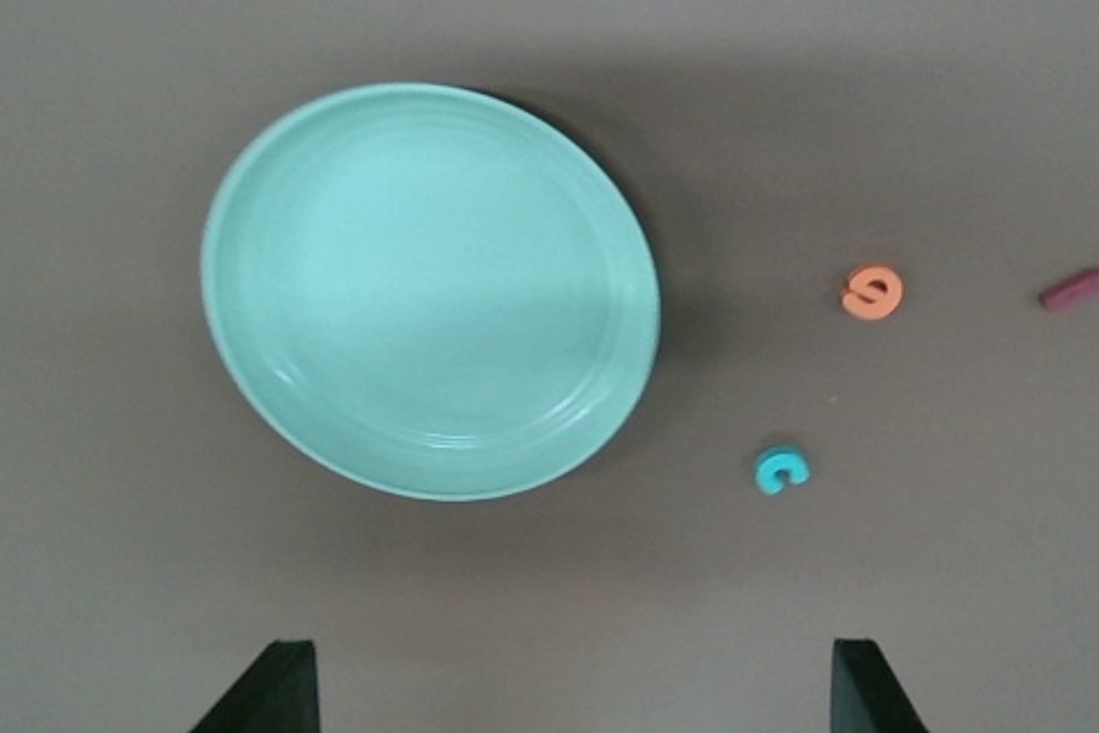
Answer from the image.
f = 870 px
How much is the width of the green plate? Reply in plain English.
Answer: It's about 7.8 in across.
